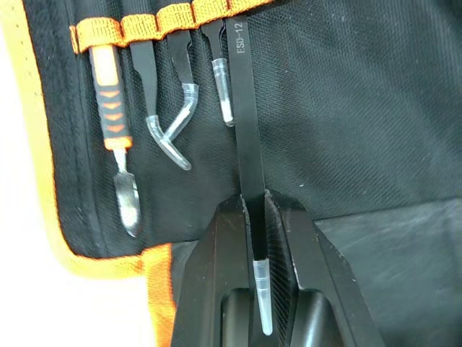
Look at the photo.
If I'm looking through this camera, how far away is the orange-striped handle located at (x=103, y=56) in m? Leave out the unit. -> 0.104
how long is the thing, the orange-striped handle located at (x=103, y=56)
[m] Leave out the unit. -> 0.038
